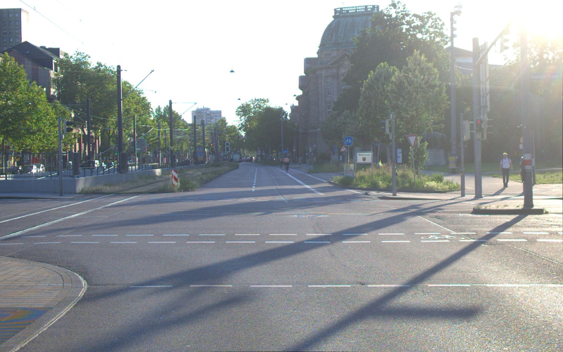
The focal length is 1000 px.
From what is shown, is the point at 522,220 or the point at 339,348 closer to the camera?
the point at 339,348

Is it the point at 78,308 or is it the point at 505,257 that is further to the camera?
the point at 505,257

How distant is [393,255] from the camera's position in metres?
15.8

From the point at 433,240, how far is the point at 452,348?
10.5 metres

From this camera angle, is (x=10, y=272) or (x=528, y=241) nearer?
(x=10, y=272)

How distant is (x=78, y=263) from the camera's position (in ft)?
47.9

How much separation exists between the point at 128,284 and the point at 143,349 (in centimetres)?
417

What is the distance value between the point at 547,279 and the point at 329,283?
111 inches

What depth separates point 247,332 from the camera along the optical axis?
350 inches

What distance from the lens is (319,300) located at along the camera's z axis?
35.4ft

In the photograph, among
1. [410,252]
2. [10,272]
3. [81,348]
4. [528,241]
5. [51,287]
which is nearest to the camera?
[81,348]

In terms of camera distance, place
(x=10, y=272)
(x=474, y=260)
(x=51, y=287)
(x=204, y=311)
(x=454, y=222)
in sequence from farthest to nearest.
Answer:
(x=454, y=222), (x=474, y=260), (x=10, y=272), (x=51, y=287), (x=204, y=311)

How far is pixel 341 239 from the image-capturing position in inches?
740

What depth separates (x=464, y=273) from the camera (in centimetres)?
1338

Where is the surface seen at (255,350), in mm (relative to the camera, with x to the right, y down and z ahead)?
(-191, 1409, 8011)

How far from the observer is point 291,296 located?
11129 mm

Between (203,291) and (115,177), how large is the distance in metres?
43.1

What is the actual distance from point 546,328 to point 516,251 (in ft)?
23.8

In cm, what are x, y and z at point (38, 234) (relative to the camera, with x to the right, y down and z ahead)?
(-495, 126, 2061)

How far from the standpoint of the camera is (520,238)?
18788mm

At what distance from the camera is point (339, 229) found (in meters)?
21.1

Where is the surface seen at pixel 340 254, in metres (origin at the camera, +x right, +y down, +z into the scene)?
(0.97, 1.30, 16.00)

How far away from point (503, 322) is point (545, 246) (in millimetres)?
8157
